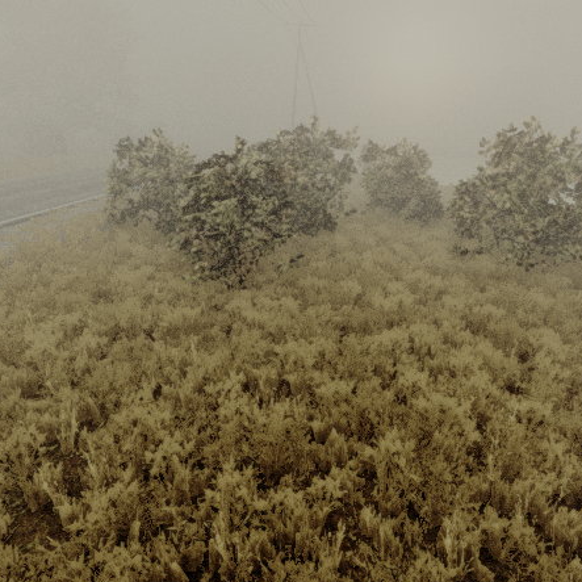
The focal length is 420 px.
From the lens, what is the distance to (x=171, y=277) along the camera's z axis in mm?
9658

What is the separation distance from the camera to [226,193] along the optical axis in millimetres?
9139

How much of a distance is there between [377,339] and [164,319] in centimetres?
358

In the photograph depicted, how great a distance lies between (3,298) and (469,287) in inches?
381

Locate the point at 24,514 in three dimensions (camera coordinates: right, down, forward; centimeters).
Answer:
(-257, 214, 434)

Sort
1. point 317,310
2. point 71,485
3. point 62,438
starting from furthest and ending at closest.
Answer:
1. point 317,310
2. point 62,438
3. point 71,485

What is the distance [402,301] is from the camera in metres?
8.74

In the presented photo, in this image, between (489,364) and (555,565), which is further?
(489,364)

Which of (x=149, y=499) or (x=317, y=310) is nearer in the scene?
(x=149, y=499)

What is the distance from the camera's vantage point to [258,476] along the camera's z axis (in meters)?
4.77

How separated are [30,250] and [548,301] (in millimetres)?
11498

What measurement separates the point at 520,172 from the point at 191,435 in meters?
9.53

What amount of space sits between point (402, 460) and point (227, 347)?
3.45m

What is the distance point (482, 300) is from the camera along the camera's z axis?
8503 millimetres

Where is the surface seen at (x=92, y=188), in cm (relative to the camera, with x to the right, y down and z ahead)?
(-960, -505, 2054)

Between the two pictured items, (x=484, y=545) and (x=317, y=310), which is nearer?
(x=484, y=545)

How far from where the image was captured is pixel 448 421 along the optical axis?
4980 millimetres

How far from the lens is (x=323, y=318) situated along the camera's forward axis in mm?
7152

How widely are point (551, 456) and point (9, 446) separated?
5.59 m

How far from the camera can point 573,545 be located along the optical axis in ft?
12.5

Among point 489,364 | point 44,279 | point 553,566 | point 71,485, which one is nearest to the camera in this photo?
point 553,566

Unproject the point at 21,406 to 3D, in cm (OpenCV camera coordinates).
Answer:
(-337, 143, 553)
